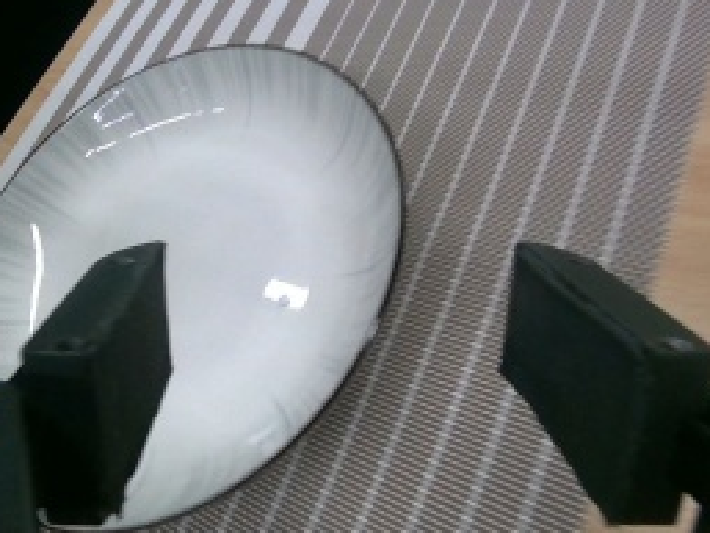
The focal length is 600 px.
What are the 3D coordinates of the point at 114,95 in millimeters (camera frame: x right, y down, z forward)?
(-99, -71, 237)

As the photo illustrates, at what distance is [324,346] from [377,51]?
0.13 metres

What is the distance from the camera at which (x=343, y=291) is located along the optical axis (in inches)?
7.31

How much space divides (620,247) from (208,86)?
0.525 ft

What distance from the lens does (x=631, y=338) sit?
7.7 centimetres

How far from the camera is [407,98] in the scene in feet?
0.73

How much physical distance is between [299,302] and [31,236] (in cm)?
12.6

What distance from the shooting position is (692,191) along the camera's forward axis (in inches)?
6.90

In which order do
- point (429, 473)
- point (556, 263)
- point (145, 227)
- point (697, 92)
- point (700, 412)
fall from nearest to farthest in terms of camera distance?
point (700, 412) < point (556, 263) < point (429, 473) < point (697, 92) < point (145, 227)

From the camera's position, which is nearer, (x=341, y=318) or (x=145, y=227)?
(x=341, y=318)

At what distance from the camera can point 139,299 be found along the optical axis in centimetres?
8.2

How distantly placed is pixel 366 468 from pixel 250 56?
152 mm

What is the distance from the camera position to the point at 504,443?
162mm

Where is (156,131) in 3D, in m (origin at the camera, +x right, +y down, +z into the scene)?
(-0.084, -0.057, 0.244)

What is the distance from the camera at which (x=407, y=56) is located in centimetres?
23.2

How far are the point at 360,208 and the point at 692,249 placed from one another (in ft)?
0.30

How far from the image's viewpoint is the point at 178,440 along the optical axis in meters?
0.19

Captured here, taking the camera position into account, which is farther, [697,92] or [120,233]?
[120,233]

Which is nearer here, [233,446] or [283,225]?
[233,446]

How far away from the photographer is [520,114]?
20.4 centimetres

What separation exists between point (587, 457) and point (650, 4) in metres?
0.18

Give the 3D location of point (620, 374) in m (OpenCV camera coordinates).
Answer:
(0.032, 0.013, 0.078)

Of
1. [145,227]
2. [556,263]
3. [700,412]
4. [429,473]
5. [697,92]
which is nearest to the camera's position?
[700,412]
